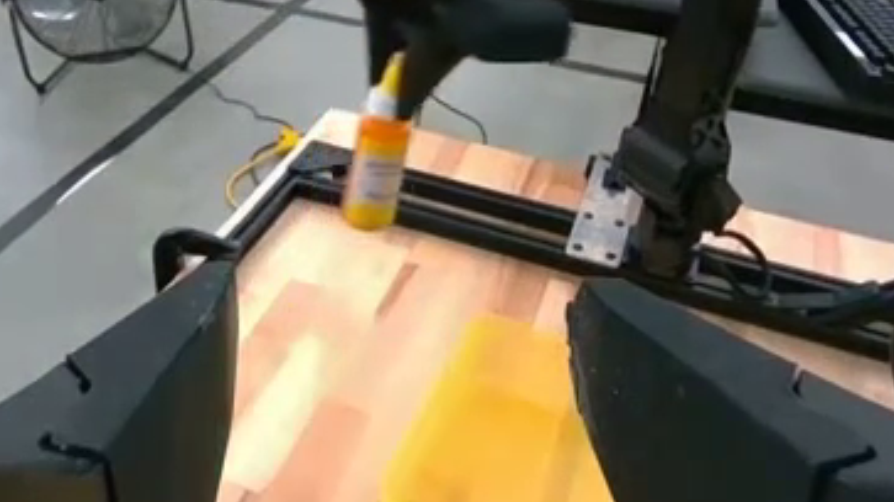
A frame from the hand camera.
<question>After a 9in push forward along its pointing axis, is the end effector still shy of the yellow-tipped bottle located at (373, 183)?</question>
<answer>yep</answer>
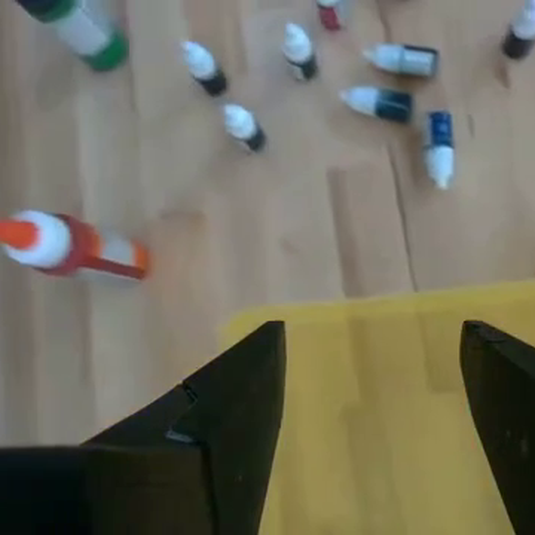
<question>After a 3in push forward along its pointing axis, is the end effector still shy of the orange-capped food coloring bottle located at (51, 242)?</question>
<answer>yep</answer>
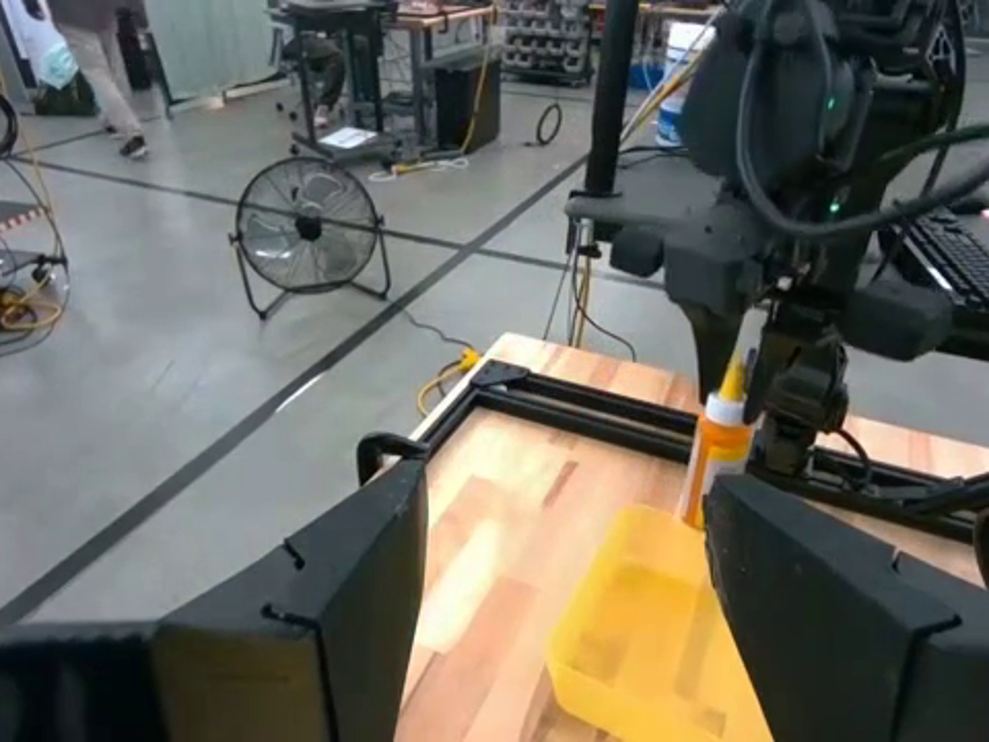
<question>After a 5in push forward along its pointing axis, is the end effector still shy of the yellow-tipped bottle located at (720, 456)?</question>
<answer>yep</answer>
